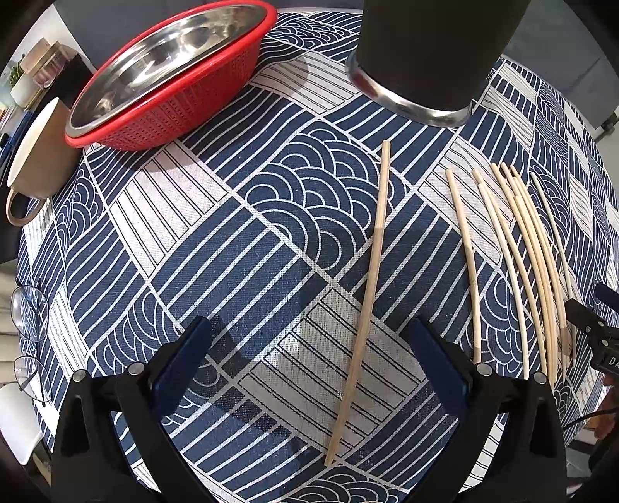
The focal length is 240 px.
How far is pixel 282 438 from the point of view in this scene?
9.9 cm

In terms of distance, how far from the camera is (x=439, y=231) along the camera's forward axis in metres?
0.123

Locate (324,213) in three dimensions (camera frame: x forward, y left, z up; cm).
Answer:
(12.5, -0.8, 2.0)

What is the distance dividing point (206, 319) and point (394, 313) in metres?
0.094

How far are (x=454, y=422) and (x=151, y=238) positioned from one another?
22.1 cm

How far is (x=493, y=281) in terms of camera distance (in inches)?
4.62

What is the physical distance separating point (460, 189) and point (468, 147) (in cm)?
4.4

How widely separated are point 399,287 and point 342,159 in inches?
3.12

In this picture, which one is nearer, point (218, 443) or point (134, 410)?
point (134, 410)

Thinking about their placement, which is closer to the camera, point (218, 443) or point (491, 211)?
point (218, 443)

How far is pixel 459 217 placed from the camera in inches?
4.93

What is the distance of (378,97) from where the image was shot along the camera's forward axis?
0.459 feet

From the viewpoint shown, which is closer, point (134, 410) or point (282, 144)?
point (134, 410)

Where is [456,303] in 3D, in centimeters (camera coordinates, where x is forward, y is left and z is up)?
(11.5, -8.4, -3.0)

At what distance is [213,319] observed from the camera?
11.3 centimetres

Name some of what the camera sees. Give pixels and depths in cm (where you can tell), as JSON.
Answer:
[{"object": "beige mug", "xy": [35, 154]}, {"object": "steel bowl", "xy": [166, 77], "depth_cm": 7.2}]

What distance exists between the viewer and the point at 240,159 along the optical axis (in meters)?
0.132

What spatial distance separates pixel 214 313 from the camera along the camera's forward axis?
0.374ft
